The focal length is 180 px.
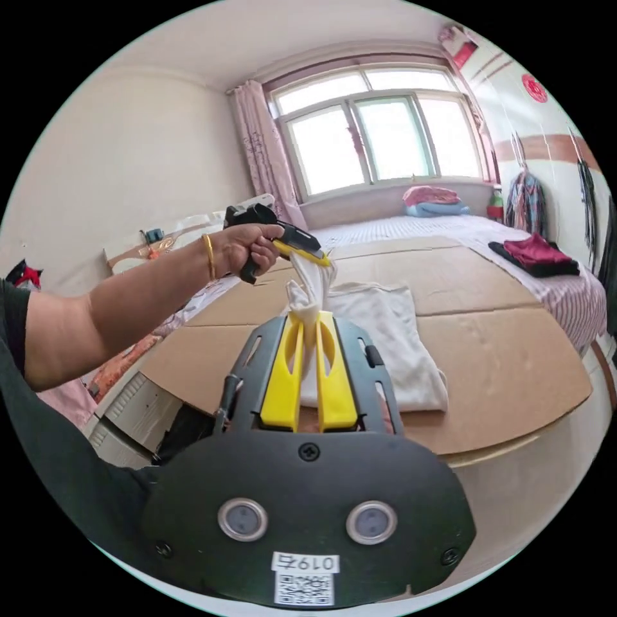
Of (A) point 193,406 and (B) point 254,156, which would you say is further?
(B) point 254,156

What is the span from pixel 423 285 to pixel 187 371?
801mm

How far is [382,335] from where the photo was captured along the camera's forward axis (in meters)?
0.379

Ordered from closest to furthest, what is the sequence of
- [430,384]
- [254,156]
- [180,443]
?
[430,384] < [180,443] < [254,156]

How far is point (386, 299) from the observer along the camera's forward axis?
1.597 ft

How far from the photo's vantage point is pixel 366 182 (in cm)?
245.0

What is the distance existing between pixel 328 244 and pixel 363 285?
3.737 ft

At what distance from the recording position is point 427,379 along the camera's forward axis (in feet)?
0.820

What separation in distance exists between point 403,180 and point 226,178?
2.697m

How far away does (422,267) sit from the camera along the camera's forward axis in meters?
0.641

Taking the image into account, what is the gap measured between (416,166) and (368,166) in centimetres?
79.0

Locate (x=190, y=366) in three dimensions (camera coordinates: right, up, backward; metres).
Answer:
(-0.383, -0.159, -0.490)

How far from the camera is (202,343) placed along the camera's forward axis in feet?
1.947

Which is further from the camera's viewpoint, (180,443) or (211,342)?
(211,342)

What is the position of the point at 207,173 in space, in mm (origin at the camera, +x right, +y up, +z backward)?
(-1401, 1929, -1774)

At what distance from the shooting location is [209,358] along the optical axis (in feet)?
1.636

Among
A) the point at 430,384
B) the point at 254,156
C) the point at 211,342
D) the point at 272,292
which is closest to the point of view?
the point at 430,384

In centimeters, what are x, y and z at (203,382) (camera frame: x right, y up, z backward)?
(-28.7, -17.6, -41.6)

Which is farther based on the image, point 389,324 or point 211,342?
point 211,342

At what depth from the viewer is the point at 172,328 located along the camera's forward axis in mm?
925

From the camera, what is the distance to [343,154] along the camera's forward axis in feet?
7.657

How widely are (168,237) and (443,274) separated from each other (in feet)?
6.940

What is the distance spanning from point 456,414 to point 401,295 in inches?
13.96
